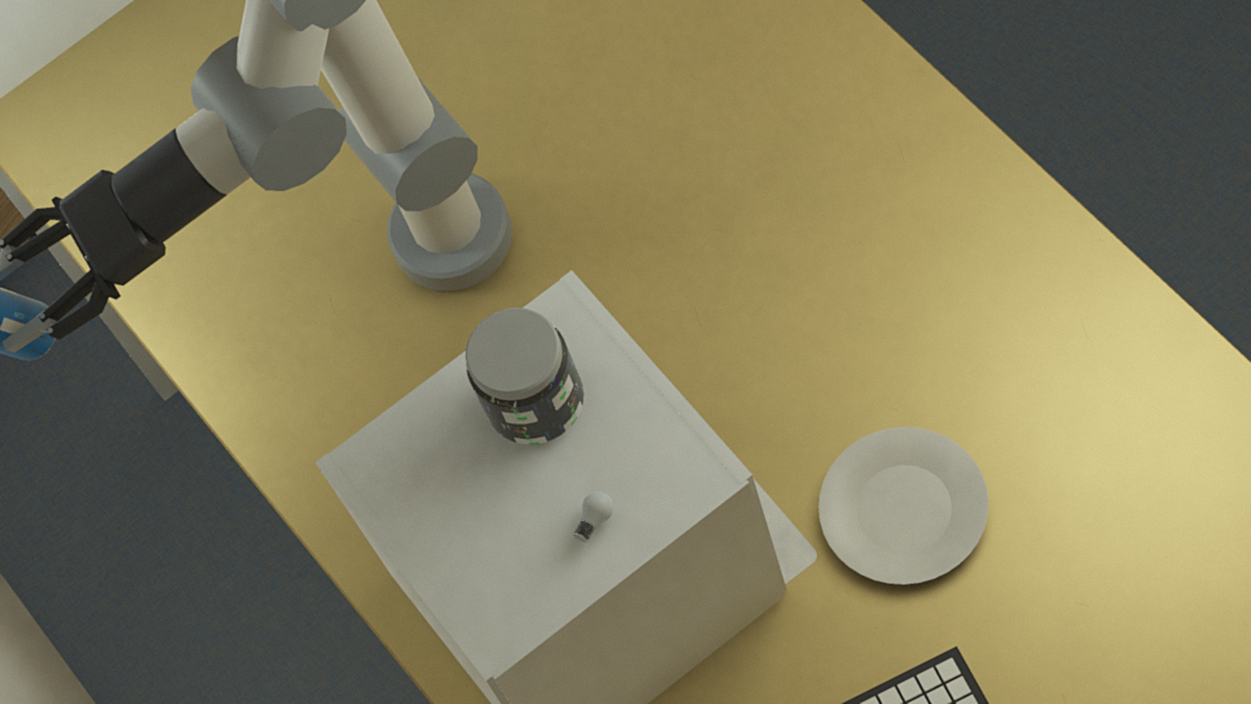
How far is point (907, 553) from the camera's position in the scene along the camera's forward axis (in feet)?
7.801

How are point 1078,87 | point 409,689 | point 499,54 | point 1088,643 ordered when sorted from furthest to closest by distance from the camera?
point 1078,87 > point 409,689 > point 499,54 > point 1088,643

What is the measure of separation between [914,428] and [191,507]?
119.8cm

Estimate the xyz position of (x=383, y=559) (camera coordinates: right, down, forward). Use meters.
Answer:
(-0.215, 0.185, 2.343)

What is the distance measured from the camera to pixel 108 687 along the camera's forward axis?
320.6 cm

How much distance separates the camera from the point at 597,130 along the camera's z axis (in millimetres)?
2628

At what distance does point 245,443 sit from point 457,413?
0.397 m

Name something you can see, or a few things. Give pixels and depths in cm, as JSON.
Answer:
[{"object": "plate", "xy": [903, 505], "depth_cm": 239.9}, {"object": "jar", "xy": [524, 376], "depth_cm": 210.6}]

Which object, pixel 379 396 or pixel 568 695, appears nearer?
pixel 568 695

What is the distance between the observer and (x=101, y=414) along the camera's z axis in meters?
3.372

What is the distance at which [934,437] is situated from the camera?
7.914 ft

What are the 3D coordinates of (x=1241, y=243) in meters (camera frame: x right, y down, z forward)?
(0.754, -0.133, 3.219)

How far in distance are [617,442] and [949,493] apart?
0.375m

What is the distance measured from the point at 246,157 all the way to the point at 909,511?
2.263 ft

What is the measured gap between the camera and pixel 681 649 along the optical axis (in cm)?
231.6

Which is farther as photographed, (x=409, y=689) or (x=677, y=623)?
(x=409, y=689)

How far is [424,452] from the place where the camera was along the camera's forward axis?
220.4cm

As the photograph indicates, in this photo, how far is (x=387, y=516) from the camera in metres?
2.183
